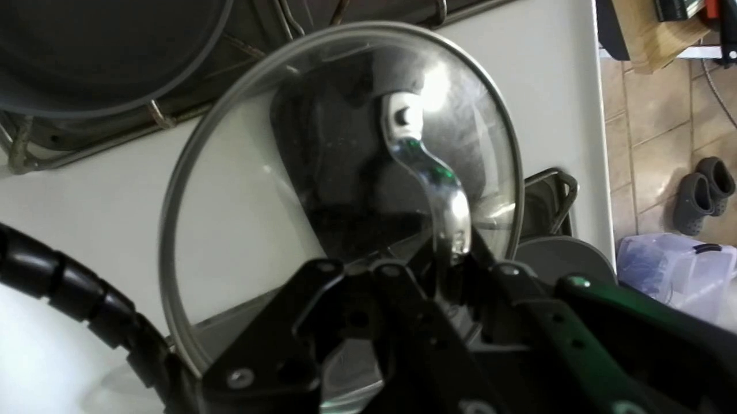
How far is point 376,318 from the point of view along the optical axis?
11.0cm

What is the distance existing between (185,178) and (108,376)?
1.071 ft

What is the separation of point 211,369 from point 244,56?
11.68 inches

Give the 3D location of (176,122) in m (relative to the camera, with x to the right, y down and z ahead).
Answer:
(-0.153, -0.067, 0.330)

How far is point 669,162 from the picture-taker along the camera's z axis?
1722 mm

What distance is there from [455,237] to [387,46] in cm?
8.1

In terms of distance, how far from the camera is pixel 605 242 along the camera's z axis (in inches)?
19.43

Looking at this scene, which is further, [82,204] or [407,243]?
[82,204]

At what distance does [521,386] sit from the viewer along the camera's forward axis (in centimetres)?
8.5

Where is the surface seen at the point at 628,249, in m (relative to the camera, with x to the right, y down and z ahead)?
(1.053, 0.167, 1.736)

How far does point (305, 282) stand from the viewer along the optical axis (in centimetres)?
11.6

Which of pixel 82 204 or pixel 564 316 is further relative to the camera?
pixel 82 204

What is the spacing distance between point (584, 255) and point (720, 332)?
0.986ft

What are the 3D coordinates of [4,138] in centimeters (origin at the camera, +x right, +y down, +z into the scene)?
(-25.9, -5.0, 29.9)

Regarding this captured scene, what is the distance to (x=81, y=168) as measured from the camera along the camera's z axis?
1.061 ft

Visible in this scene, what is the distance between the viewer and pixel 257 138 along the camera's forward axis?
6.53 inches

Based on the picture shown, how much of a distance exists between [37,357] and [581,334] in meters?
0.434

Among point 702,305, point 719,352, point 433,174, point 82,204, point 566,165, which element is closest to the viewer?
point 719,352

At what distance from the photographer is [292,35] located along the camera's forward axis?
336mm

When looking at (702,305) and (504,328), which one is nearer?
(504,328)

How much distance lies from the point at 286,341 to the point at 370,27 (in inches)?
4.88

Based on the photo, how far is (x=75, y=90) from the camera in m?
0.251

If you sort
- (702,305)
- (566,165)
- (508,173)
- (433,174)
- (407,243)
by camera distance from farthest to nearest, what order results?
(702,305) > (566,165) > (508,173) > (407,243) > (433,174)
